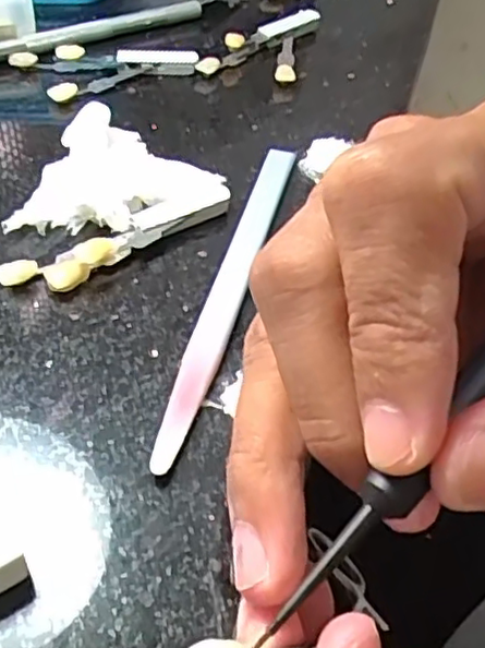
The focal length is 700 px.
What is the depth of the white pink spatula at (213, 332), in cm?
20.1
